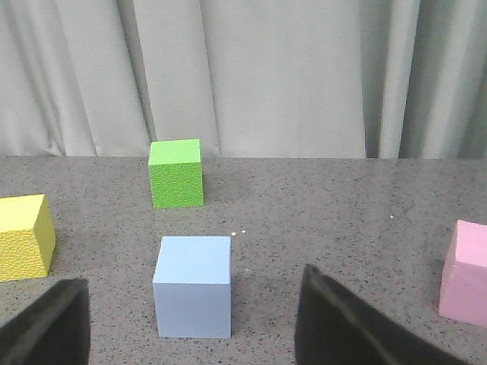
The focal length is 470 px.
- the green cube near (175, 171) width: 6.1 centimetres
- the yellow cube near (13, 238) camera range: 43.9 centimetres
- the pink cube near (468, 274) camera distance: 36.0 centimetres
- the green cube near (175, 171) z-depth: 53.0 centimetres
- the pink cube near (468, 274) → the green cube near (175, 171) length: 29.9 centimetres
